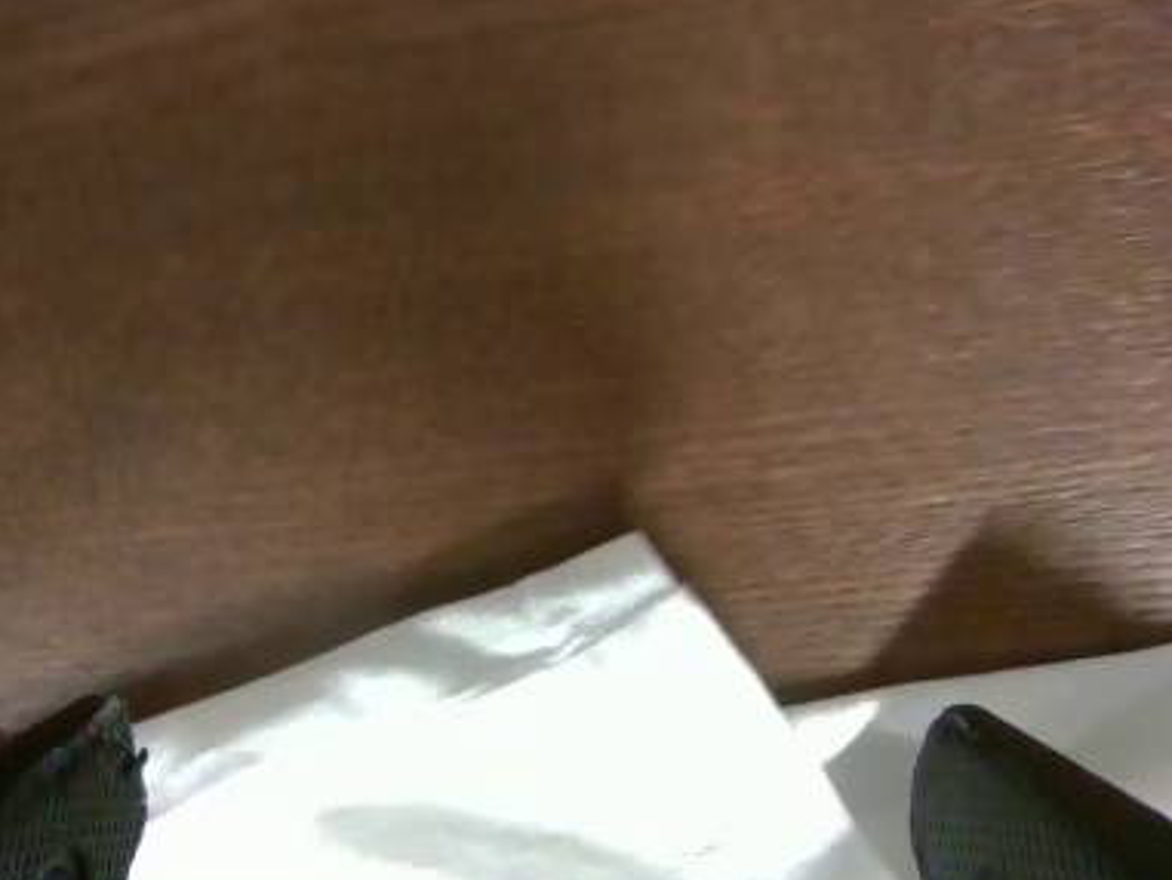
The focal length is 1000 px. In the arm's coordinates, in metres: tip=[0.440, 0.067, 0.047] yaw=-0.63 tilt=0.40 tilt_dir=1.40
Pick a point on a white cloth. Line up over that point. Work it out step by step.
White cloth: pixel (524, 773)
Spot straight below the gripper: (594, 592)
Error right in the image: about -0.010 m
Error up in the image: about -0.030 m
Image right, in the arm's axes = (cos(yaw), sin(yaw)) = (cos(-0.63), sin(-0.63)) = (0.808, -0.589)
Image up, in the arm's axes = (-sin(yaw), cos(yaw)) = (0.589, 0.808)
Move = error right * image right + error up * image up = -0.010 * (0.808, -0.589) + (-0.030) * (0.589, 0.808) = (-0.026, -0.018) m
New position = tip + move = (0.440, 0.067) + (-0.026, -0.018) = (0.414, 0.049) m
Length of the move = sqrt((-0.026)^2 + (-0.018)^2) = 0.032 m
Lined up before moving (within 0.02 m)? 0.032 >= 0.02, so no
